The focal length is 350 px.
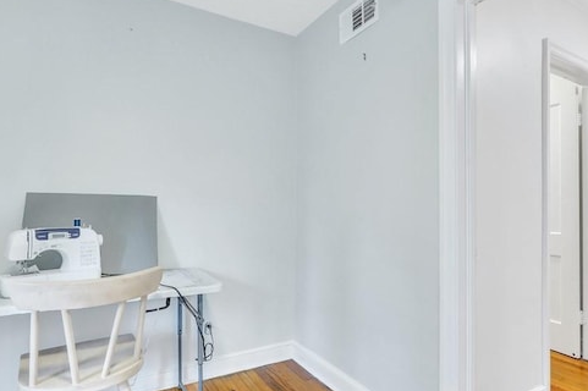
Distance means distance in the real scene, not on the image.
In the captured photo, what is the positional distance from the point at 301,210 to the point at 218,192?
0.63 m

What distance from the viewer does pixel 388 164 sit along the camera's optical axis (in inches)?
72.5

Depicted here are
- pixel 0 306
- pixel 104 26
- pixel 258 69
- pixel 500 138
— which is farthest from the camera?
pixel 258 69

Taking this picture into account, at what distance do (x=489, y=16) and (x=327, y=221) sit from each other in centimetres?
145

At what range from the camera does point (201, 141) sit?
2.39m

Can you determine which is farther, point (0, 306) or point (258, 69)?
point (258, 69)

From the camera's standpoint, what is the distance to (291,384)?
7.40ft

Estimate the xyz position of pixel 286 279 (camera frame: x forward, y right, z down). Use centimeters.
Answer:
(267, -5, 64)

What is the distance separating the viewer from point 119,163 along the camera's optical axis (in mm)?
2147

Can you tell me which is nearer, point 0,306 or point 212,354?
point 0,306

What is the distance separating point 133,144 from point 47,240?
0.78m

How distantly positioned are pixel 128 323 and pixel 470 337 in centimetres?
188

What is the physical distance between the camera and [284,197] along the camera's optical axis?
2675 millimetres

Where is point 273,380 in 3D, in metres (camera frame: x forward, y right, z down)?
(2.31, -0.14, 1.24)

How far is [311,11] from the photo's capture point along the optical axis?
2401mm

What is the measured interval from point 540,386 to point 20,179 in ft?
10.1

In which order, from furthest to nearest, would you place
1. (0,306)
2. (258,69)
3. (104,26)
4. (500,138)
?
(258,69) > (104,26) > (500,138) > (0,306)

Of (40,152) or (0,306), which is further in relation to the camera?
(40,152)

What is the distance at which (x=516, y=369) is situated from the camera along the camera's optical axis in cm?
182

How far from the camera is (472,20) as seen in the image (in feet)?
4.90

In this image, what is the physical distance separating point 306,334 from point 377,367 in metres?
0.76

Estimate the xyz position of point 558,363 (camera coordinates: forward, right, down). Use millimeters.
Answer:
(2487, 1960, 1248)

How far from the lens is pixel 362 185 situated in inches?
79.9
